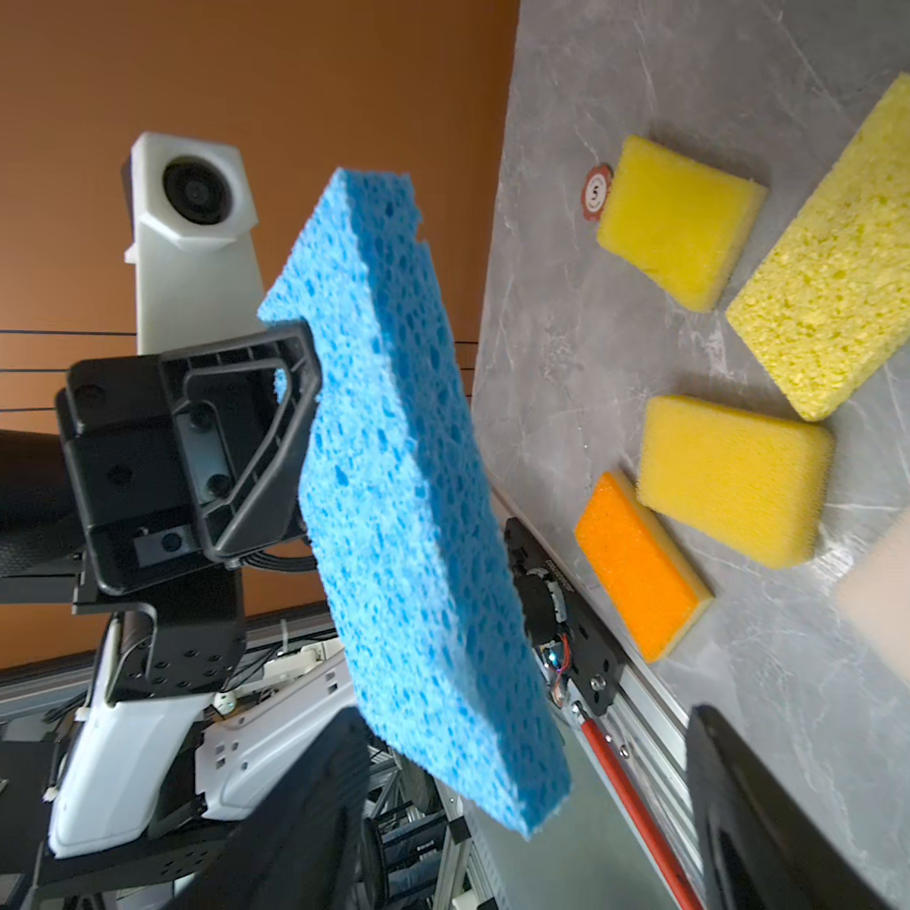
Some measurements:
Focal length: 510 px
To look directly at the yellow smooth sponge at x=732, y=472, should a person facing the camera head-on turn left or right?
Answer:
left
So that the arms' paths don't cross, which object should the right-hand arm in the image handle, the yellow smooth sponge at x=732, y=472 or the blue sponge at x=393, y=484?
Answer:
the yellow smooth sponge
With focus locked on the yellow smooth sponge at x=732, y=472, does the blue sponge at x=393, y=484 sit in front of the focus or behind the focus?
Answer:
in front of the focus
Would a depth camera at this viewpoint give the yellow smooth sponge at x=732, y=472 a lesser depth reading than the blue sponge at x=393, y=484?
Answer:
no
